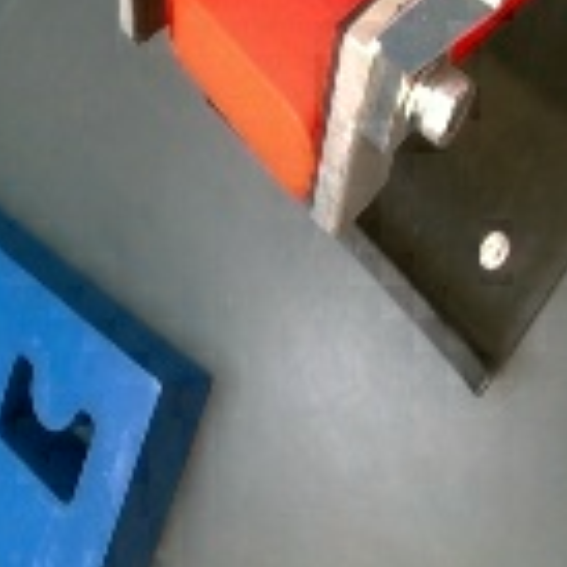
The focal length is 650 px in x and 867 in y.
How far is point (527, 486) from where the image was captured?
265 mm

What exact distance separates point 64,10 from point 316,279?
18.9cm

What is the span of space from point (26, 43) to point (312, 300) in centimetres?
20.6

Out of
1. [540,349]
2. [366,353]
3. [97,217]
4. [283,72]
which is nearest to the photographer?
[283,72]

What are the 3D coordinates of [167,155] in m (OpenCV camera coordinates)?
(-0.059, -0.049, 0.324)

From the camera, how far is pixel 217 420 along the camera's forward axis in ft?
1.02

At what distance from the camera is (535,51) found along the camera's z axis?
0.25 meters

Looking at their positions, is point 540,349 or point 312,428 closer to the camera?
point 540,349

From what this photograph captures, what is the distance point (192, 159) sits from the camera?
0.32 m

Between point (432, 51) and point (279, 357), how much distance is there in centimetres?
20.2

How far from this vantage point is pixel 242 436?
1.001 ft

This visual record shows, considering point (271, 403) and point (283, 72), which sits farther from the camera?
point (271, 403)

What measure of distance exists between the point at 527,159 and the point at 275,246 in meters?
0.11

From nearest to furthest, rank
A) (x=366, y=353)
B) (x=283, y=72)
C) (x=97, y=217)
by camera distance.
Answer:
(x=283, y=72), (x=366, y=353), (x=97, y=217)

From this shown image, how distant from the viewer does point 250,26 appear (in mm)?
146

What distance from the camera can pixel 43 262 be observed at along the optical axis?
1.049ft

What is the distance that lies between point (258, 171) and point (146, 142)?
64 mm

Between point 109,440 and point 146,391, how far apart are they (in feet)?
0.08

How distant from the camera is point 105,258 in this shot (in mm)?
334

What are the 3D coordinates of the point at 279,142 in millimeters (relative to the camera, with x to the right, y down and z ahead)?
(-1, -24, 147)

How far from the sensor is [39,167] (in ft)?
1.15

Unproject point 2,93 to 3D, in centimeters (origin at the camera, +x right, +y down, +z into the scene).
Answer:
(-16.7, -8.5, 36.4)
